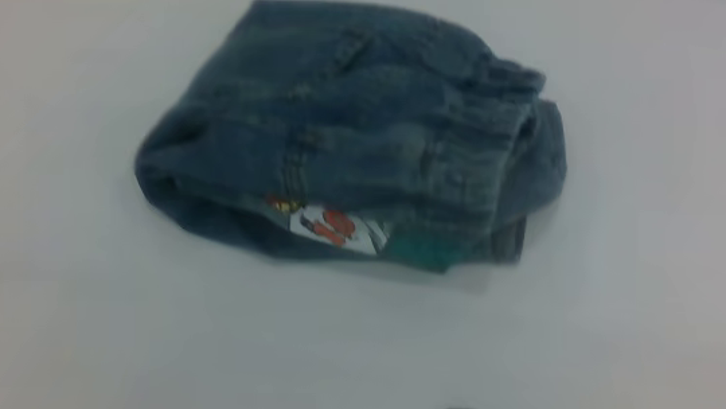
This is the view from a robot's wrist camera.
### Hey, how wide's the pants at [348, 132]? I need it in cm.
Roughly 26.7 cm.

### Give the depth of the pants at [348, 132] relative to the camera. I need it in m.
It's about 0.487 m away.

